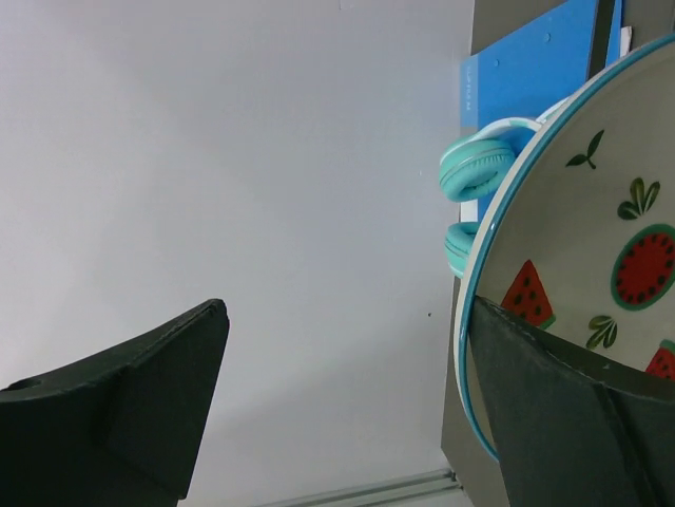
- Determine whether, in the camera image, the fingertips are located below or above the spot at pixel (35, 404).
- In the camera image, the fingertips are above the spot at pixel (35, 404).
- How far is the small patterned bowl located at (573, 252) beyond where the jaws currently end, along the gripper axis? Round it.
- About 3 centimetres, forward only.
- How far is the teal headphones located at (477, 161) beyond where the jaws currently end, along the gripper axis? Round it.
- About 27 centimetres, forward only.
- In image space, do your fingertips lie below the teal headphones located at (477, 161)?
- Yes.
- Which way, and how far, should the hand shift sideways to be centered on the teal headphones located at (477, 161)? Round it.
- Probably 14 centimetres to the right.
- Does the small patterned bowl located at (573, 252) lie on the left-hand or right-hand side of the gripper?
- Hmm, right.
